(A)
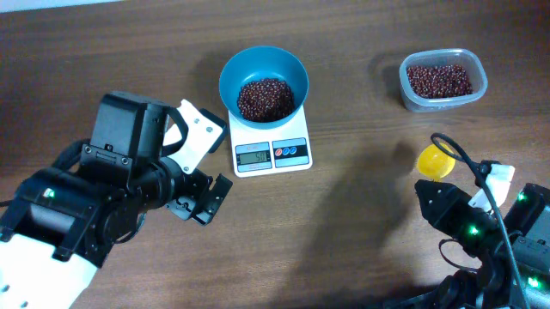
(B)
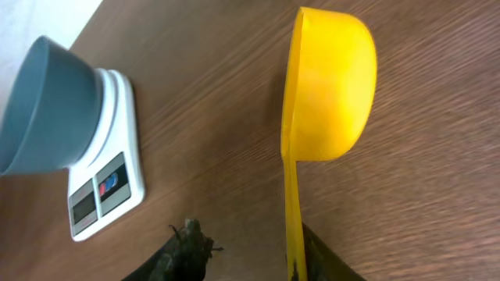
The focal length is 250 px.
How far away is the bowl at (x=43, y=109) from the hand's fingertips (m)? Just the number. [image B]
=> 0.259
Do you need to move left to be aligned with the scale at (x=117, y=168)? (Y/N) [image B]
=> Y.
